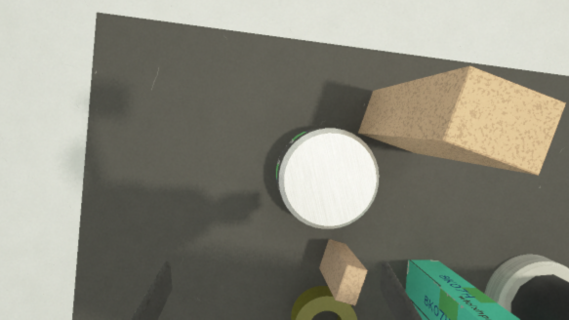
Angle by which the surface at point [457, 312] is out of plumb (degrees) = 0
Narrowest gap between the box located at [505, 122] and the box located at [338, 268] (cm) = 10.2
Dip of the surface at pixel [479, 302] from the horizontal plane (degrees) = 90
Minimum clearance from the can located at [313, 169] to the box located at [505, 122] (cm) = 0.8
